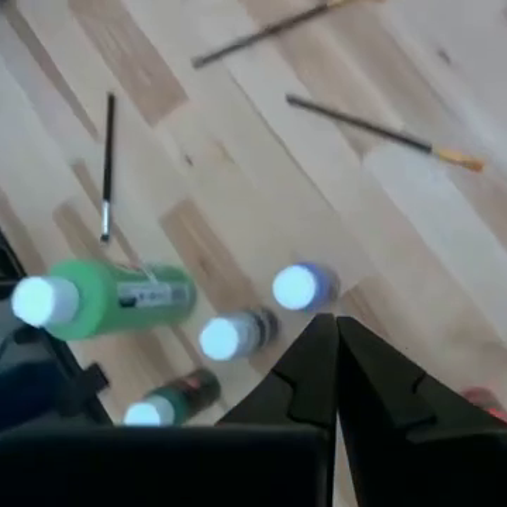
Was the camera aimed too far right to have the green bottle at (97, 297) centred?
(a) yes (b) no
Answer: a
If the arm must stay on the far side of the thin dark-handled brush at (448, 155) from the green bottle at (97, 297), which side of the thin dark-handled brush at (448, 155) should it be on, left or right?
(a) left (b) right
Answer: b
